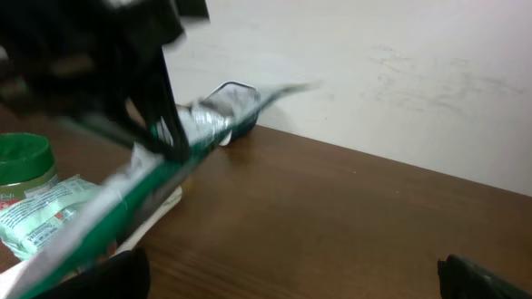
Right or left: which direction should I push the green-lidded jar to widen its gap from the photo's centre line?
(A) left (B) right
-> (A)
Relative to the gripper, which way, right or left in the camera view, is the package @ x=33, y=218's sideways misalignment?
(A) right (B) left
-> (B)
